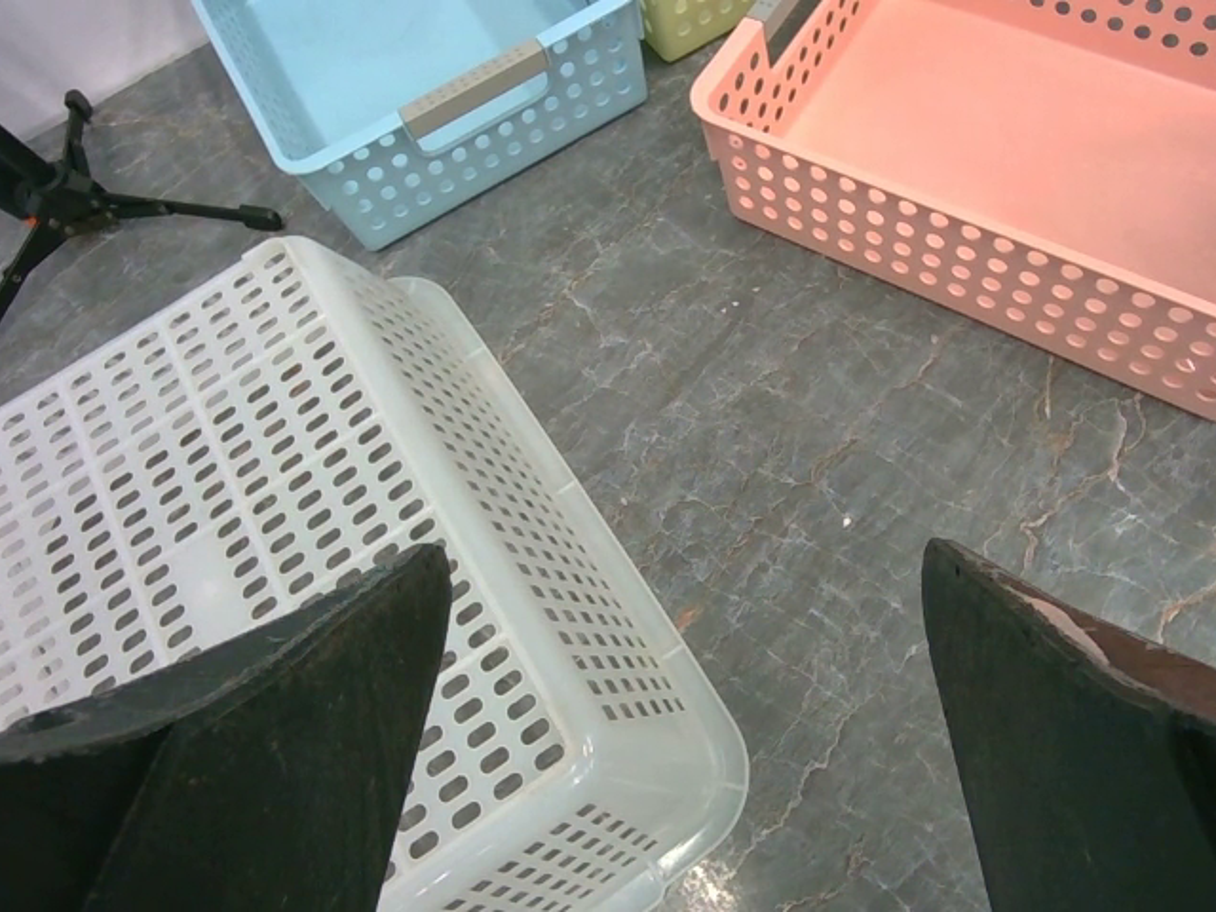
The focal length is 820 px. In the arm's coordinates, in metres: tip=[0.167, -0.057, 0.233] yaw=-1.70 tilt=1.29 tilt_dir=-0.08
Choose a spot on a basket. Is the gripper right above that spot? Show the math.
Basket: at (1118, 171)
Going straight down, the gripper lands at: (772, 705)
Gap right in the picture ≈ 0.194 m
Gap up in the picture ≈ 0.268 m
Picture right, in the arm's axes = (cos(yaw), sin(yaw)) = (cos(-1.70), sin(-1.70)) = (-0.129, -0.992)
Picture up, in the arm's axes = (-sin(yaw), cos(yaw)) = (0.992, -0.129)
Move = gap right × picture right + gap up × picture up = 0.194 × (-0.129, -0.992) + 0.268 × (0.992, -0.129) = (0.241, -0.227) m
Target = tip + move = (0.167, -0.057) + (0.241, -0.227) = (0.408, -0.284) m
Length of the move = √(0.241² + (-0.227)²) = 0.331 m
Lined up (within 0.02 m)? 0.331 ≥ 0.02, so no
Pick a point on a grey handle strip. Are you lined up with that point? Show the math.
Grey handle strip: at (519, 65)
Going straight down, the gripper lands at: (772, 705)
Gap right in the picture ≈ -0.109 m
Gap up in the picture ≈ 0.302 m
Picture right, in the arm's axes = (cos(yaw), sin(yaw)) = (cos(-1.70), sin(-1.70)) = (-0.129, -0.992)
Picture up, in the arm's axes = (-sin(yaw), cos(yaw)) = (0.992, -0.129)
Move = gap right × picture right + gap up × picture up = -0.109 × (-0.129, -0.992) + 0.302 × (0.992, -0.129) = (0.314, 0.069) m
Target = tip + move = (0.167, -0.057) + (0.314, 0.069) = (0.481, 0.012) m
Length of the move = √(0.314² + 0.069²) = 0.321 m
Lined up (within 0.02 m)? 0.321 ≥ 0.02, so no
